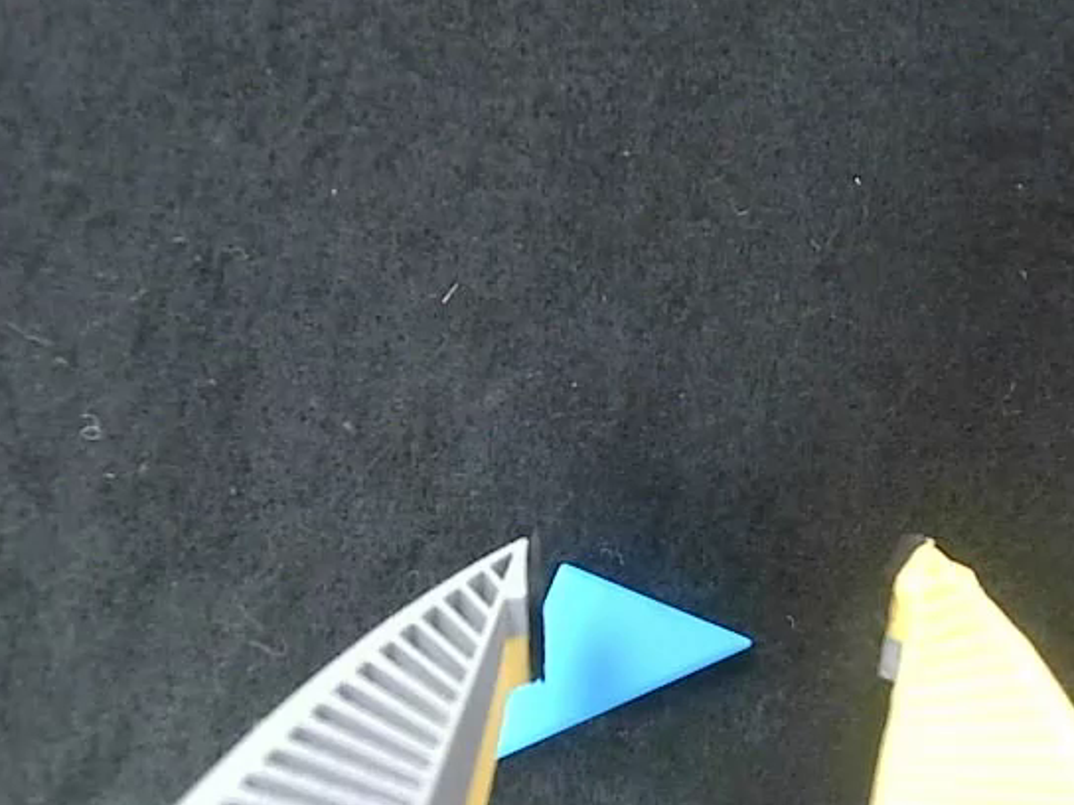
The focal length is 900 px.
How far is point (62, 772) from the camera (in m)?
0.15
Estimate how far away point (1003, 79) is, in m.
0.17
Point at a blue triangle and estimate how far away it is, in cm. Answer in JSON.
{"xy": [618, 644], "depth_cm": 14.9}
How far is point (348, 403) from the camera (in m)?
0.15
